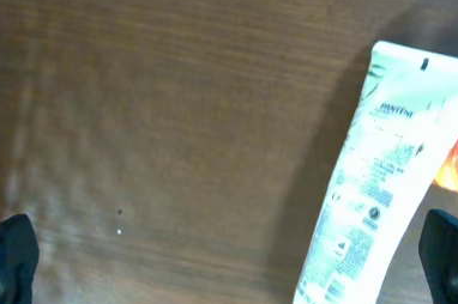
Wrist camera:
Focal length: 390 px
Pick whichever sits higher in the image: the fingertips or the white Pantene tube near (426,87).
The white Pantene tube near (426,87)

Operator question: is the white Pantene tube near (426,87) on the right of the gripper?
Yes

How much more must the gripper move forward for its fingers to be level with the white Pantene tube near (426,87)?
~13.9 cm

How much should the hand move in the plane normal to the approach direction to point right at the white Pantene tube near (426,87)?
11.7 cm right; 2.5 cm down

